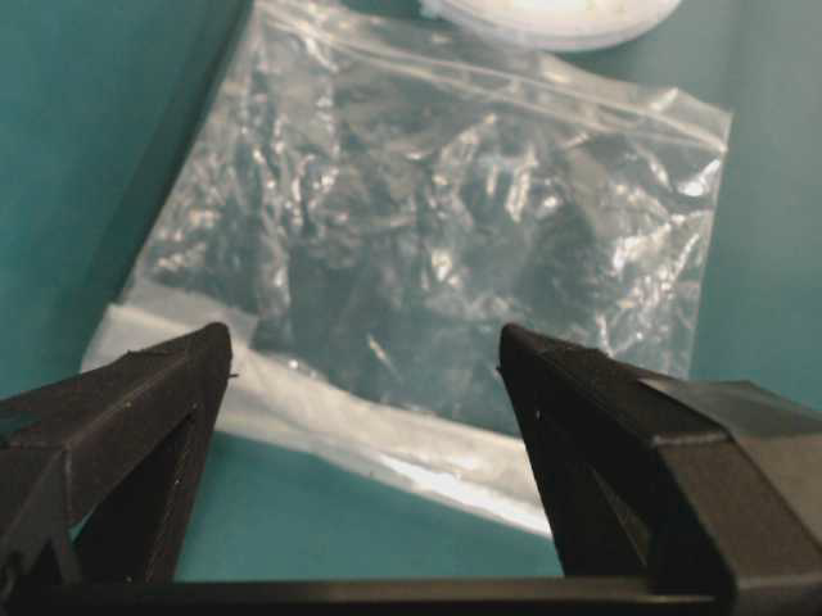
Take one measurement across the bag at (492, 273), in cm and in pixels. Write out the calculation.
True span ≈ 23.9 cm
Edges: (182, 171), (692, 339)
Span in pixels = √((692 - 182)² + (339 - 171)²) = 537 px
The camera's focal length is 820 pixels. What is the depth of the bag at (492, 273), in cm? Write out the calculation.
Depth = focal length × true span / span in pixels = 820 × 23.9 / 537 = 36.5 cm
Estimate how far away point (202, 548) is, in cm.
30.7
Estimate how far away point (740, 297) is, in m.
0.374
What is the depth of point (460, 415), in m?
0.337
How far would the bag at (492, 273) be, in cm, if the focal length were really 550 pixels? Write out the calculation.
Depth = focal length × true span / span in pixels = 550 × 23.9 / 537 = 24.5 cm
